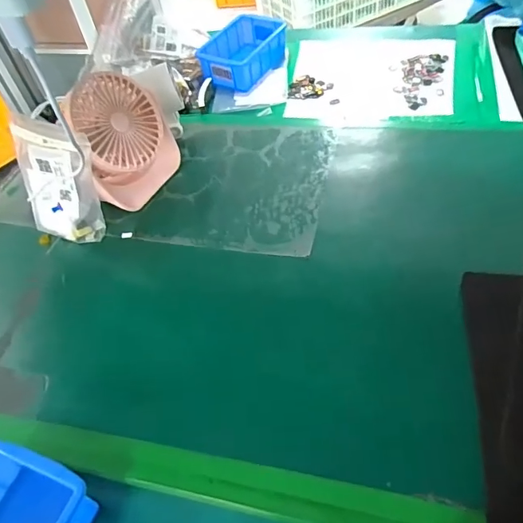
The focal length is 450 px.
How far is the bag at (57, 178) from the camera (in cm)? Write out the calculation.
Endpoints: (42, 120), (75, 242)
Physical size: about 13.9 cm
Size in the image = sqrt((75 - 42)^2 + (242 - 120)^2) = 126 px
Depth = focal length * physical size / size in the image = 450 * 13.9 / 126 = 49.6 cm
